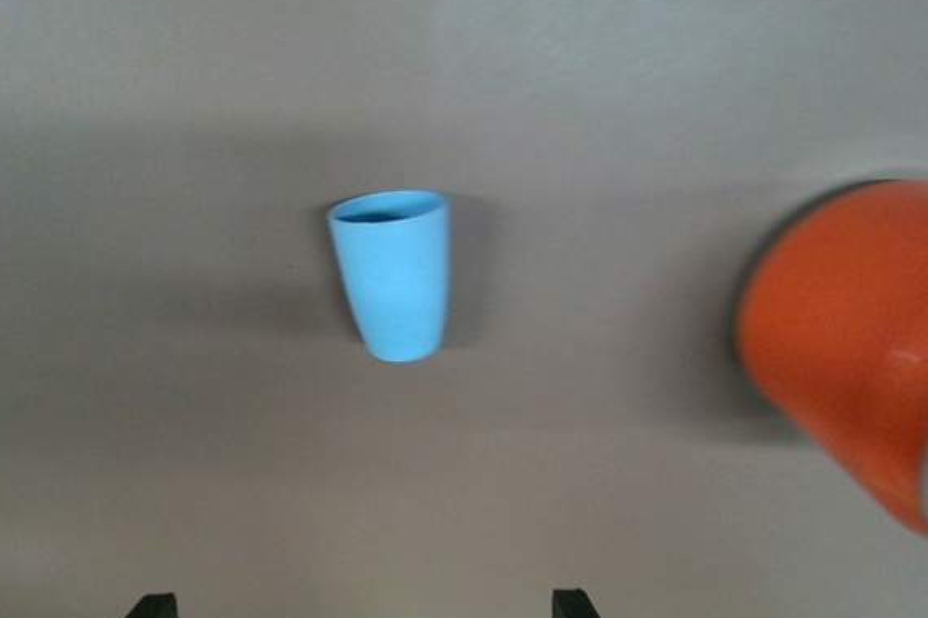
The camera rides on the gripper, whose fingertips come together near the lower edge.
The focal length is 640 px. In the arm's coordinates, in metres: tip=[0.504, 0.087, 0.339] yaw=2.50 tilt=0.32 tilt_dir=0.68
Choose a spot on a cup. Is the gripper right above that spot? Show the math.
Cup: pixel (393, 275)
Where the gripper would land: (420, 286)
Offset right in the picture ~ -0.017 m
Offset up in the picture ~ 0.009 m
Picture right, in the arm's axes = (cos(yaw), sin(yaw)) = (cos(2.50), sin(2.50)) = (-0.801, 0.598)
Picture up, in the arm's axes = (-sin(yaw), cos(yaw)) = (-0.598, -0.801)
Move = offset right * picture right + offset up * picture up = -0.017 * (-0.801, 0.598) + 0.009 * (-0.598, -0.801) = (0.008, -0.017) m
Target = tip + move = (0.504, 0.087) + (0.008, -0.017) = (0.512, 0.070) m
Length of the move = sqrt(0.008**2 + (-0.017)**2) = 0.019 m
Lined up (within 0.02 m)? 0.019 < 0.02, so yes
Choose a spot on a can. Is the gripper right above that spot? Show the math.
Can: pixel (846, 344)
Where the gripper would land: (420, 286)
Offset right in the picture ~ 0.241 m
Offset up in the picture ~ -0.011 m
Picture right, in the arm's axes = (cos(yaw), sin(yaw)) = (cos(2.50), sin(2.50)) = (-0.801, 0.598)
Picture up, in the arm's axes = (-sin(yaw), cos(yaw)) = (-0.598, -0.801)
Move = offset right * picture right + offset up * picture up = 0.241 * (-0.801, 0.598) + (-0.011) * (-0.598, -0.801) = (-0.186, 0.153) m
Target = tip + move = (0.504, 0.087) + (-0.186, 0.153) = (0.318, 0.240) m
Length of the move = sqrt((-0.186)**2 + 0.153**2) = 0.241 m
Lined up (within 0.02 m)? 0.241 >= 0.02, so no
